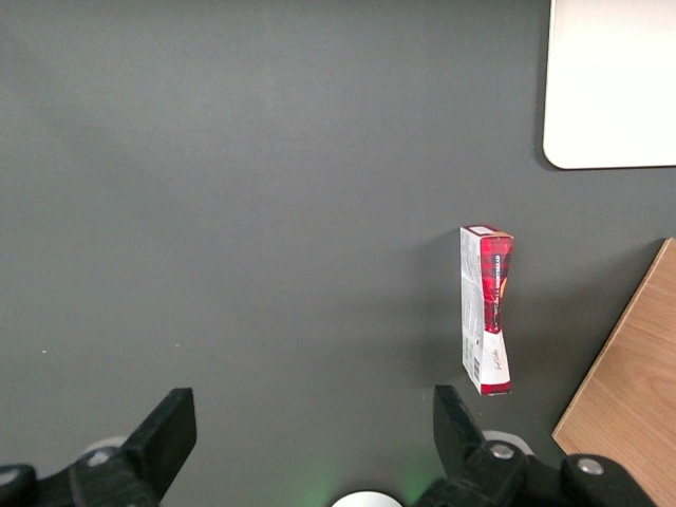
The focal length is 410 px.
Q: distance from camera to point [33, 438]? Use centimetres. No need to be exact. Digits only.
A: 66
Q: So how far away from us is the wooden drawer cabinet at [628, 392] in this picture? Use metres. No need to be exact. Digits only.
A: 0.55
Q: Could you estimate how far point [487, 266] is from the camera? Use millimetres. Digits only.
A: 495
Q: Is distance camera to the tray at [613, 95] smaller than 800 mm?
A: yes
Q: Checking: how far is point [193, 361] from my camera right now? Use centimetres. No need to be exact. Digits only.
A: 63
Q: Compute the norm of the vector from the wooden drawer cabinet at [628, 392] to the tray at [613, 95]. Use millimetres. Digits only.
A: 402
